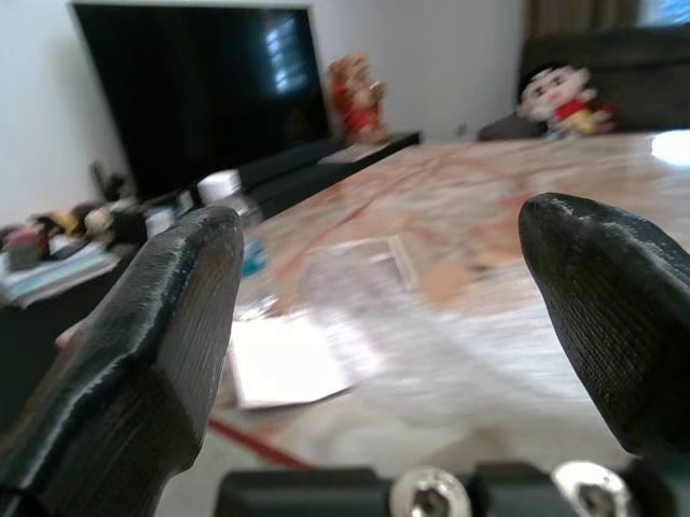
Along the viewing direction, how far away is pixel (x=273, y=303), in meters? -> 0.423
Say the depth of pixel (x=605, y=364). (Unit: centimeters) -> 7.1
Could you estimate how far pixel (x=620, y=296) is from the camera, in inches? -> 2.6
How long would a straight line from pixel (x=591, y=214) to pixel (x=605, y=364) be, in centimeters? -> 2.6
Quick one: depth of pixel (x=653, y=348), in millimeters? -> 60
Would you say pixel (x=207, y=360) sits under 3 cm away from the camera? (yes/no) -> No
